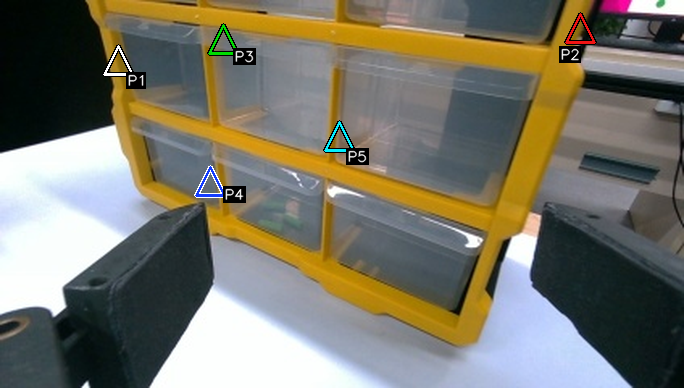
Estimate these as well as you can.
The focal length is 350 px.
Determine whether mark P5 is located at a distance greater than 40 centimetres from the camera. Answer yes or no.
No.
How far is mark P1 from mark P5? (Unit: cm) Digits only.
24.8
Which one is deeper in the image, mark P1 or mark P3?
mark P1
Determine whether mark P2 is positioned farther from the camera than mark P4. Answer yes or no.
No.
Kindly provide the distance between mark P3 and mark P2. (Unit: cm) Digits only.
22.3
